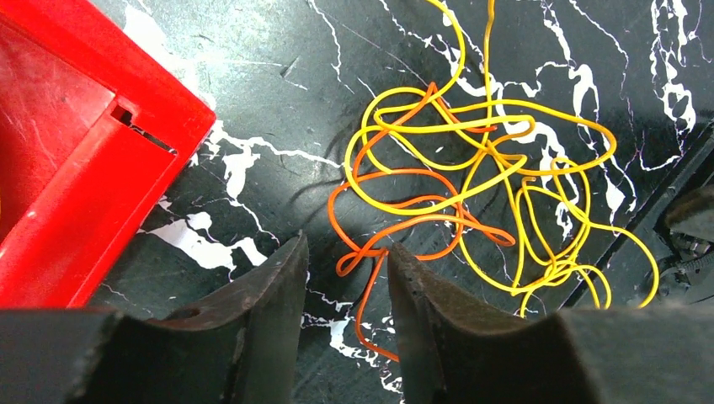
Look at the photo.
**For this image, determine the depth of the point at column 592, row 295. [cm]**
23.0 centimetres

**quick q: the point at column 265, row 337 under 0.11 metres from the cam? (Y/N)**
Y

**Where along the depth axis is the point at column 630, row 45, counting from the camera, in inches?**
8.0 inches

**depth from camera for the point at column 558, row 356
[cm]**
3.2 centimetres

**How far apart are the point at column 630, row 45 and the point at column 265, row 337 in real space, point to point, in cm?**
24.8 centimetres

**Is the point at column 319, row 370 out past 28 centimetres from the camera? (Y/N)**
N

